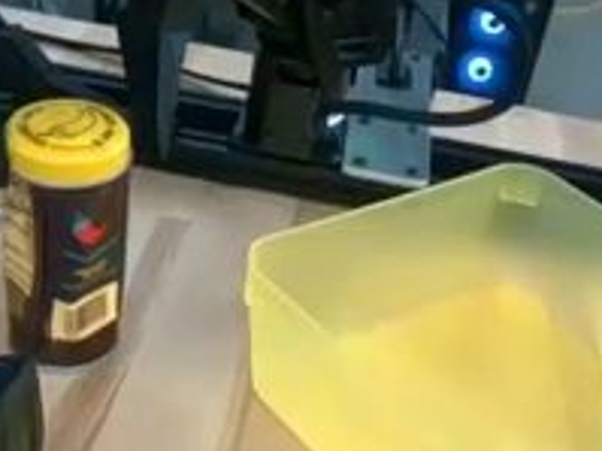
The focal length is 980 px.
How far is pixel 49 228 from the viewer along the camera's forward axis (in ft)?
1.25

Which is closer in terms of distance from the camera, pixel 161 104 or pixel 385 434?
pixel 385 434

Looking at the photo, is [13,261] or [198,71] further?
[198,71]

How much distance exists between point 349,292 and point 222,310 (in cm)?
6.4

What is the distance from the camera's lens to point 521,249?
513 millimetres

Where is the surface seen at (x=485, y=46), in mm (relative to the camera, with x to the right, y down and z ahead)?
(372, -361, 2007)

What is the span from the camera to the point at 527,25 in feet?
6.62

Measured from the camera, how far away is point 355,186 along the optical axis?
563 mm

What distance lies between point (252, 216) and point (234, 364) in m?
0.12

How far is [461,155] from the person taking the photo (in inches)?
23.64

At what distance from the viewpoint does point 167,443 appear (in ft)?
1.31

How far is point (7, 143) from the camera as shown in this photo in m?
0.37

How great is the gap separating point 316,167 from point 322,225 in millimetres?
145

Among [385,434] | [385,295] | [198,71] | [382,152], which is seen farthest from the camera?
[198,71]

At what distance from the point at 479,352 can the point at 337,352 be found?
0.440 ft

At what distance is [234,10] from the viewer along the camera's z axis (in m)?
0.50

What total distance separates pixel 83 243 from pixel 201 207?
0.17 meters

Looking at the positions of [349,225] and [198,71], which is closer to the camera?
[349,225]

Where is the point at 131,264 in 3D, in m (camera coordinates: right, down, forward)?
(-0.085, 0.020, 0.494)

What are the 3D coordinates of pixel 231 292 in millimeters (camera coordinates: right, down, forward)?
(-35, 33, 490)

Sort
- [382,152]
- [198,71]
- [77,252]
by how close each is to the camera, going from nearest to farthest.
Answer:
1. [77,252]
2. [382,152]
3. [198,71]

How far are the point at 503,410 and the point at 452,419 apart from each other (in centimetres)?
2.6

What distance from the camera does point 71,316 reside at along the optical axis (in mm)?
407
